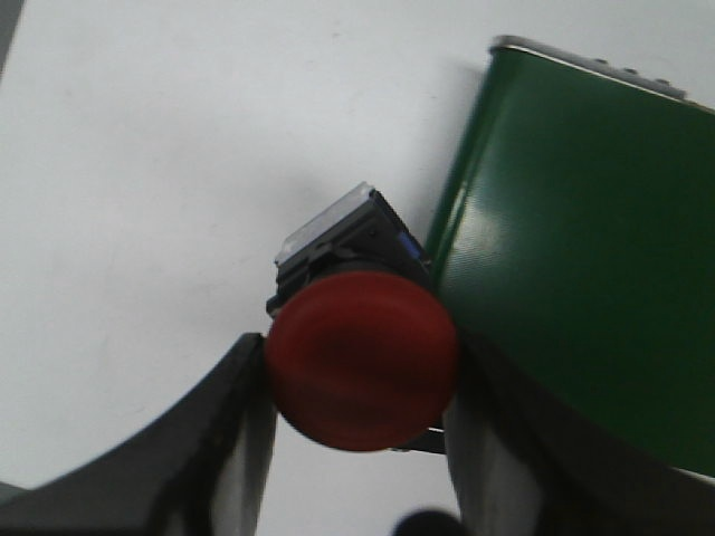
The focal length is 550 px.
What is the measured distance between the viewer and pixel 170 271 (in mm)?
302

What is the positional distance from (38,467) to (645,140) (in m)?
0.353

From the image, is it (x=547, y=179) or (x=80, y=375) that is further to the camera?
(x=80, y=375)

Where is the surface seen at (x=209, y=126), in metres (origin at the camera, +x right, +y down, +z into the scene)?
(-0.080, -0.063, 0.295)

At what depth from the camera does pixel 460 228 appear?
23.4 centimetres

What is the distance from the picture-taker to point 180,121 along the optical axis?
0.295 meters

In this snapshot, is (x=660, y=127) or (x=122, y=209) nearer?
(x=660, y=127)

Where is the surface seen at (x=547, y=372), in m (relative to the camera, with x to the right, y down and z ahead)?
(0.082, 0.056, 0.240)

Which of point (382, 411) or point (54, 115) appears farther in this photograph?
point (54, 115)

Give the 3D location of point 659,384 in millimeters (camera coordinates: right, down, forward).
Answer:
(132, 62, 241)

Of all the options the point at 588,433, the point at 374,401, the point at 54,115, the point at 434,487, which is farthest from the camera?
the point at 434,487

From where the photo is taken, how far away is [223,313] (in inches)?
12.03

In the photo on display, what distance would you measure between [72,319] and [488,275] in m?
0.225

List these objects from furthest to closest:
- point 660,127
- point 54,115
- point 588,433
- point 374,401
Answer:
point 54,115 → point 660,127 → point 374,401 → point 588,433

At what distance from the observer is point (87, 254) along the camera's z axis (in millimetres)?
300

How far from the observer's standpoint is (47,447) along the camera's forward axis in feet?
1.013

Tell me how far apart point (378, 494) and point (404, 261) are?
215 mm

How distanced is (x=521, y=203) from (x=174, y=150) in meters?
0.182

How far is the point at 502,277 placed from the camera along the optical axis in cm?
23.6

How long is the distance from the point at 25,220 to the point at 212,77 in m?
0.127

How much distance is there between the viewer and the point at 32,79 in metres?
0.290

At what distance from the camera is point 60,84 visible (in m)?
0.291

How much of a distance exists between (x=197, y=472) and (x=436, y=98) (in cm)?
25.9
